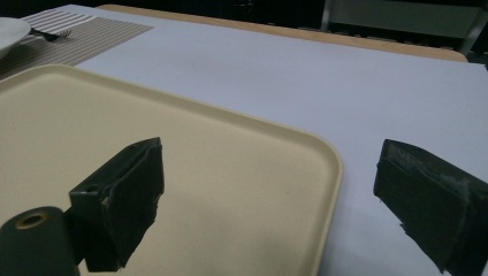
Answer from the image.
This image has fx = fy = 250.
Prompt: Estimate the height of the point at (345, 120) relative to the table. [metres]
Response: about 0.000 meters

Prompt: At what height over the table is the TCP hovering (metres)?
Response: about 0.073 meters

